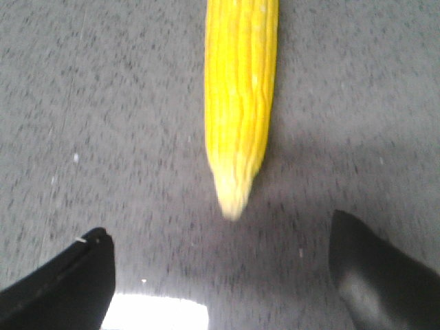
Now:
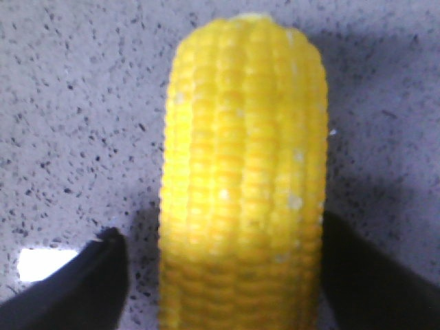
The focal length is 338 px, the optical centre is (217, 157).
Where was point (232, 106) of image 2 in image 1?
out of view
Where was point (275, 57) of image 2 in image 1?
out of view
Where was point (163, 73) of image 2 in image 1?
out of view
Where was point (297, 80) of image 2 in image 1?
out of view
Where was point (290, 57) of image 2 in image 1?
out of view
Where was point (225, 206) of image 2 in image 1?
[234, 11]
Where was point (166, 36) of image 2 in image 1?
out of view
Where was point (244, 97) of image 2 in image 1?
out of view
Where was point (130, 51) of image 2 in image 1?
out of view
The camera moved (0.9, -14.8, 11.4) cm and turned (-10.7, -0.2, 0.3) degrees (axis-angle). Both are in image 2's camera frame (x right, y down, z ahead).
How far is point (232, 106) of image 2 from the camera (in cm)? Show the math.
In image 1: out of view, so can't triangulate
Depth by eye ≈ 8.9 cm
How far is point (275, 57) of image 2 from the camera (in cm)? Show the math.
In image 1: out of view, so can't triangulate
Depth by eye ≈ 9.1 cm
